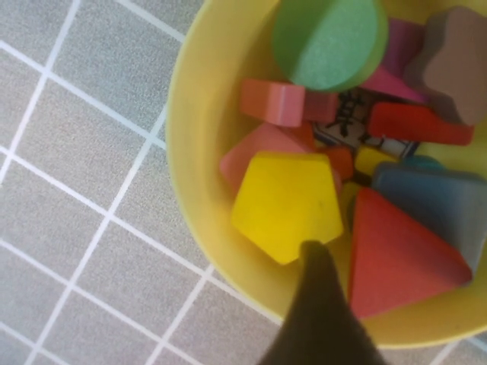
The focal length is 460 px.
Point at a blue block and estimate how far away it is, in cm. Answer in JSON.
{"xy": [441, 201], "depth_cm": 13.2}
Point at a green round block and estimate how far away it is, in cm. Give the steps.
Pixel: (329, 42)
Endpoints: (272, 46), (386, 46)
Span in pixels = 386 − 272 = 114 px
True span ≈ 3.4 cm
Distance from the camera = focal length × true span / span in pixels = 460 × 3.4 / 114 = 13.7 cm
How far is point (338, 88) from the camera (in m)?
0.140
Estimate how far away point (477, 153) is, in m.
0.154
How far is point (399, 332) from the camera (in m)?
0.136
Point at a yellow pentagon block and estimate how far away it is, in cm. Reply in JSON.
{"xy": [288, 207], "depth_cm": 13.8}
